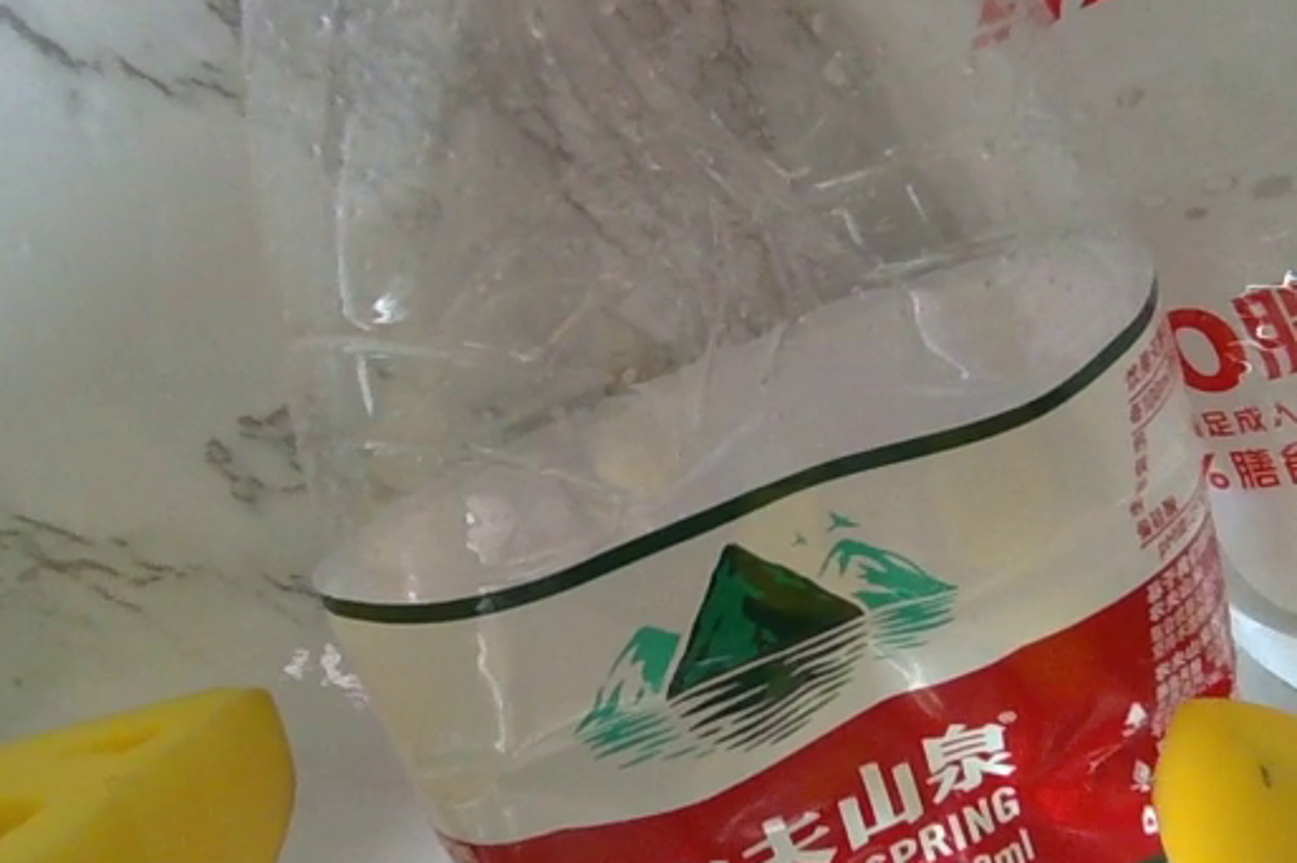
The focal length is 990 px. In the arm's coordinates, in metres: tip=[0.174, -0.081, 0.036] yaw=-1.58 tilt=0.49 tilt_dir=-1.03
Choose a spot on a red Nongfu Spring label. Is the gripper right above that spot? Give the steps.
Red Nongfu Spring label: at (793, 796)
Spot straight below the gripper: (723, 745)
Offset right in the image ≈ 0.003 m
Offset up in the image ≈ -0.002 m
Image right, in the arm's axes = (cos(yaw), sin(yaw)) = (cos(-1.58), sin(-1.58)) = (-0.009, -1.000)
Image up, in the arm's axes = (-sin(yaw), cos(yaw)) = (1.000, -0.009)
Move = offset right · image right + offset up · image up = 0.003 · (-0.009, -1.000) + (-0.002) · (1.000, -0.009) = (-0.002, -0.003) m
Target = tip + move = (0.174, -0.081) + (-0.002, -0.003) = (0.172, -0.084) m
Length of the move = √((-0.002)² + (-0.003)²) = 0.004 m
Lined up (within 0.02 m)? 0.004 < 0.02, so yes
